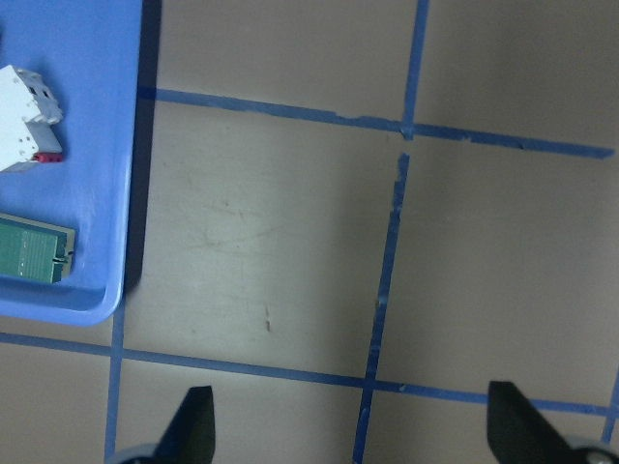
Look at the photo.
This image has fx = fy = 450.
[request] How far is the surface at (x=440, y=342) from where the picture was taken, in millimeters? Format: JSON
[reply] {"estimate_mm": 422}
[request] Quick one: the surface at (x=524, y=234) or the surface at (x=20, y=120), which is farther out from the camera? Format: JSON
[reply] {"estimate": "surface at (x=524, y=234)"}
[request] camera to the surface at (x=219, y=67) distance pls
Report lengths in millimeters. Format: JSON
[reply] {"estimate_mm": 383}
